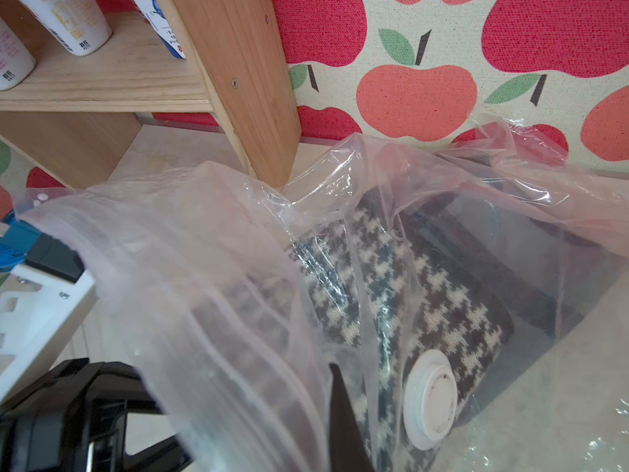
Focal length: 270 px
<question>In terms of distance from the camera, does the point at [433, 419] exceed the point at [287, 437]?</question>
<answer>yep</answer>
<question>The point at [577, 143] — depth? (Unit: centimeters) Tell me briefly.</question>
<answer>About 41.7 centimeters from the camera.</answer>
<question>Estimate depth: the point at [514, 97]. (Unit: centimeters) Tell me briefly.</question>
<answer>Around 39.6 centimeters.</answer>
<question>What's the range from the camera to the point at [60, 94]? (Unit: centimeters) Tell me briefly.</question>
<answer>The depth is 35.0 centimeters.</answer>
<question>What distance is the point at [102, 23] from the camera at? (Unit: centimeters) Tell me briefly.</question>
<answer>Somewhere near 37.6 centimeters.</answer>
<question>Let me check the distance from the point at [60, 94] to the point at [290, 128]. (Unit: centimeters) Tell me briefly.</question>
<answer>Close to 31.1 centimeters.</answer>
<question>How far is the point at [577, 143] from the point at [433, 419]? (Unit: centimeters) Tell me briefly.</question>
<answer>My estimate is 46.1 centimeters.</answer>
